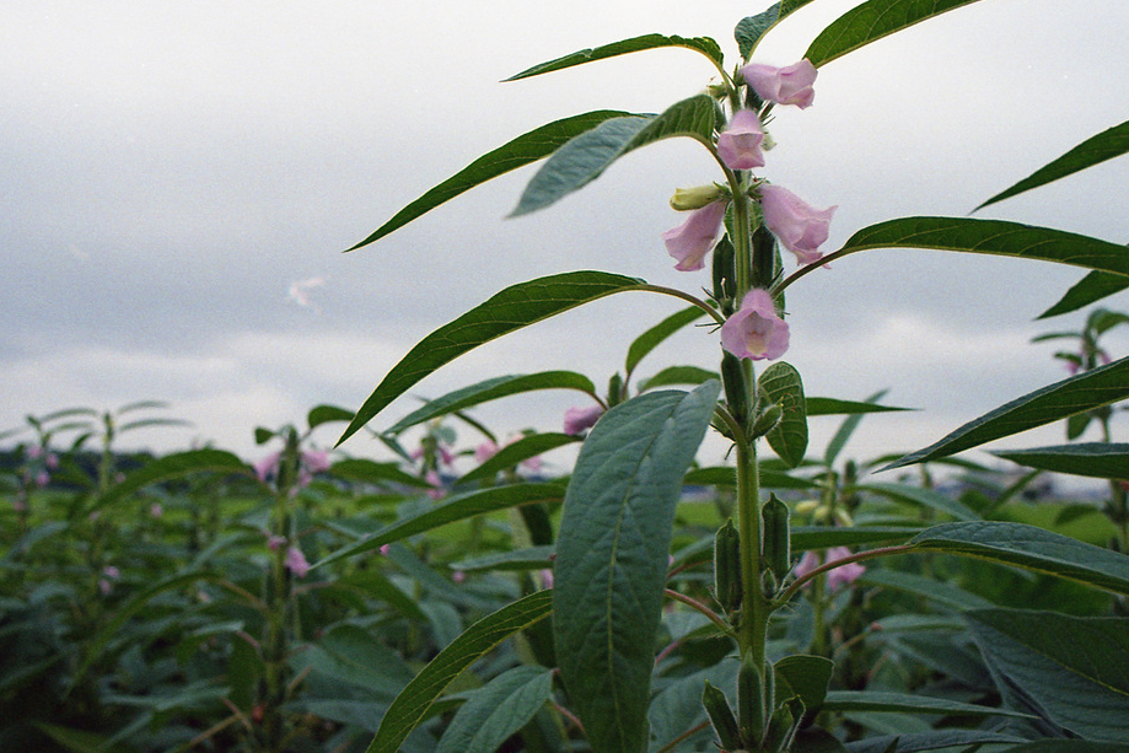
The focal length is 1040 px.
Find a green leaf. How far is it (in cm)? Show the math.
Location: (489, 329)
Edge pixels: (338, 440), (638, 279)
Span in the image = √((638 - 338)² + (440 - 279)²) = 340 px
True span ≈ 9.8 cm
Distance = focal length × true span / span in the image = 1040 × 9.8 / 340 = 30.0 cm
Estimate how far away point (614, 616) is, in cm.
22.6
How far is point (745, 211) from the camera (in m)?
0.312
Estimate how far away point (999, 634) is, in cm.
34.3
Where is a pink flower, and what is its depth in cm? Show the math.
Location: (783, 82)
Edge pixels: (743, 78), (812, 86)
Span in the image = √((812 - 743)² + (86 - 78)²) = 69 px
True span ≈ 2.0 cm
Distance = focal length × true span / span in the image = 1040 × 2.0 / 69 = 30.1 cm
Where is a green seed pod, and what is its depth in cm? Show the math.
Location: (726, 568)
Edge pixels: (725, 522), (729, 612)
Span in the image = √((729 - 725)² + (612 - 522)²) = 90 px
True span ≈ 2.6 cm
Distance = focal length × true span / span in the image = 1040 × 2.6 / 90 = 30.0 cm
